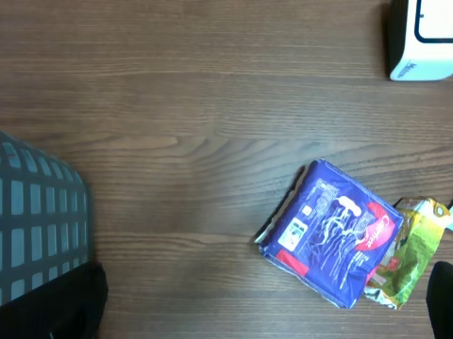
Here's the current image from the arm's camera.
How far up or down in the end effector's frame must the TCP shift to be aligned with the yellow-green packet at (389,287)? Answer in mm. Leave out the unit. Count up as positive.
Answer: -196
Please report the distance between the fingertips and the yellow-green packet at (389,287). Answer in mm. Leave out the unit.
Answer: 301
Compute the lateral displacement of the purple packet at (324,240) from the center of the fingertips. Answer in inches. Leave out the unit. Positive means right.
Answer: 2.7
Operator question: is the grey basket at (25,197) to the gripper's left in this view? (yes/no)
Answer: yes
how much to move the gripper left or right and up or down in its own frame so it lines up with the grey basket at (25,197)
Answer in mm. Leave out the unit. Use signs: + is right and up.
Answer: [-180, -47]
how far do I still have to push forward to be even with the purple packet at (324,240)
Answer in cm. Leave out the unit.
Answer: 19.8
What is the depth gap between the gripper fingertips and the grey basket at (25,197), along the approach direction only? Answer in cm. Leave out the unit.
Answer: 12.7
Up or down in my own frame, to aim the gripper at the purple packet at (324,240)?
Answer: down
